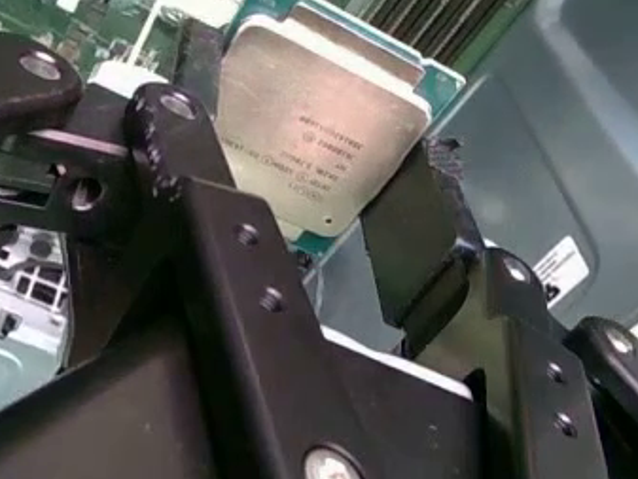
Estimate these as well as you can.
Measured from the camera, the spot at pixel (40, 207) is 10.1 centimeters away.
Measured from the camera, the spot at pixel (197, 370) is 7.6 centimeters away.
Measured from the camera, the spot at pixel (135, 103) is 10.9 centimeters away.
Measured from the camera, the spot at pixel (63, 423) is 6.4 centimeters away.
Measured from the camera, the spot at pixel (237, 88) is 13.8 centimeters away.
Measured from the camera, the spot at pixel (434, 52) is 29.0 centimeters away.
